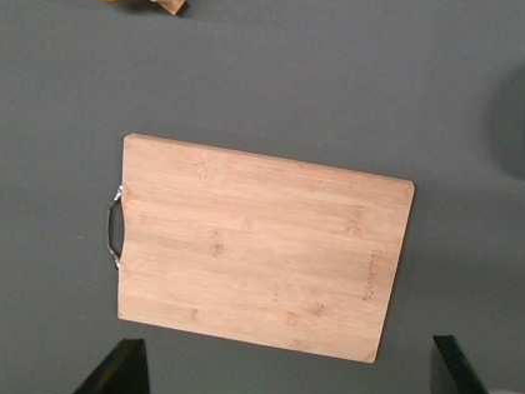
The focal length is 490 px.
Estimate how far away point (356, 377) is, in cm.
63.0
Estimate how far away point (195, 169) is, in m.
0.549
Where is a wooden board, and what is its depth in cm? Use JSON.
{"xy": [260, 249], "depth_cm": 57.3}
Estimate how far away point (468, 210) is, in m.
0.559
